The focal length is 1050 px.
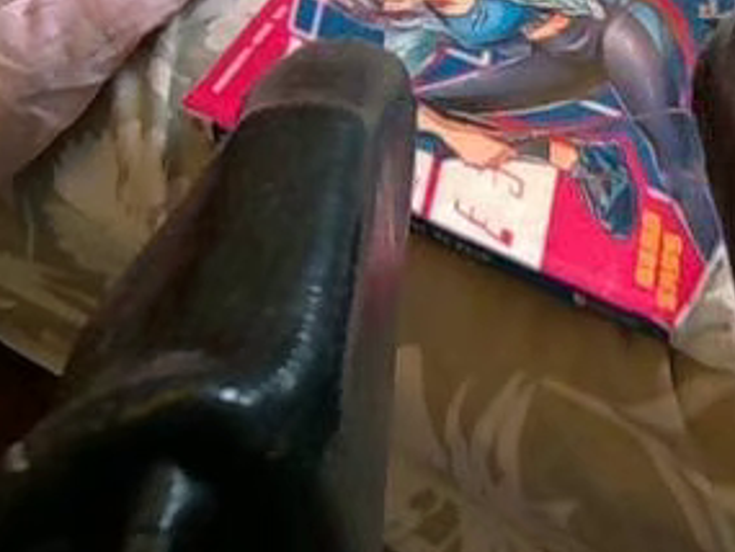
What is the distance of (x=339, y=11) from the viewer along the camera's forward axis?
0.41m

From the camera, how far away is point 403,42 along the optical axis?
399 mm

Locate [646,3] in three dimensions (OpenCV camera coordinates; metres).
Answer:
(0.106, -0.104, 0.384)

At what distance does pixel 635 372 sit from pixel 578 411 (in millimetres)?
25

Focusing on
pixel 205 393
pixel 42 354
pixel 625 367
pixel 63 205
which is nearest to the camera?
pixel 205 393

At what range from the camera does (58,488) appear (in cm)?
6.9

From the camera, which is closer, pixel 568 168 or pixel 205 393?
pixel 205 393

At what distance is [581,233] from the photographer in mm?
344

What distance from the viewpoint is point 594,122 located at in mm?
364

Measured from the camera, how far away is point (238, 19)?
42.7cm

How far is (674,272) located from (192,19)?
220 mm

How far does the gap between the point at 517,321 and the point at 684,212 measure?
68 mm

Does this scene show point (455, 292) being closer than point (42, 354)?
Yes

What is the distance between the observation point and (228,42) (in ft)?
1.39

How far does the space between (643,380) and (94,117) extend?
240 mm

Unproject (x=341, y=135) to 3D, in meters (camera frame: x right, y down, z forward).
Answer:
(-0.002, -0.010, 0.074)

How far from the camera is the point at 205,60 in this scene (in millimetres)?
421

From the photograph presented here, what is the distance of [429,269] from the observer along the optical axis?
1.206ft

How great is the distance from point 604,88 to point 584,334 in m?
0.09

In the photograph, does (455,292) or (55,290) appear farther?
(55,290)

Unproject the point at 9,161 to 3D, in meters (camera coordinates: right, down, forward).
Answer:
(-0.136, -0.045, 0.431)

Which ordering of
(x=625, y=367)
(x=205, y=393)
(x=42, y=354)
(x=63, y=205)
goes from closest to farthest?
(x=205, y=393) < (x=625, y=367) < (x=63, y=205) < (x=42, y=354)

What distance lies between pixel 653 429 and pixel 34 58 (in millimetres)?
265
